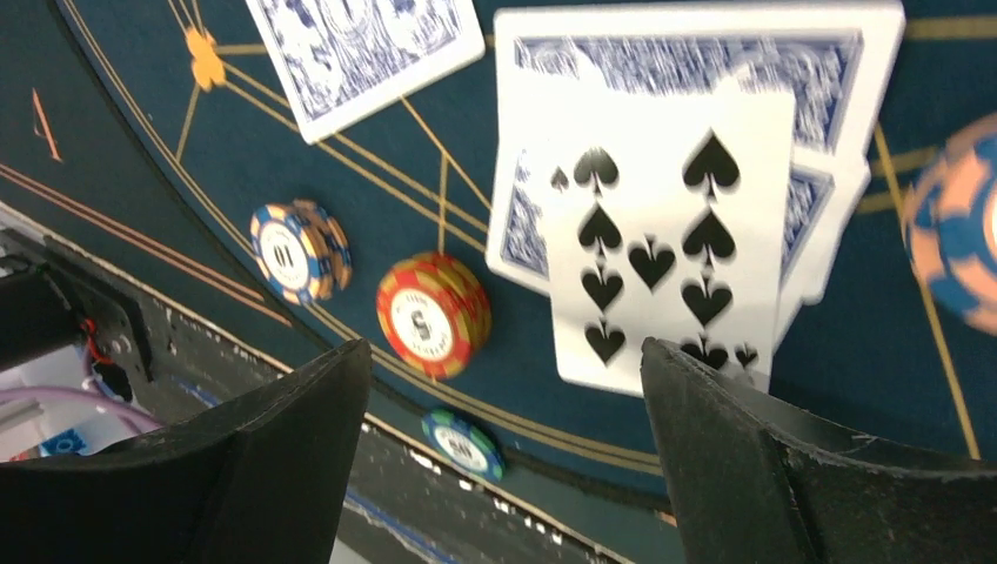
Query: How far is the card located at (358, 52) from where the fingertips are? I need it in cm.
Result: The card located at (358, 52) is 11.3cm away.
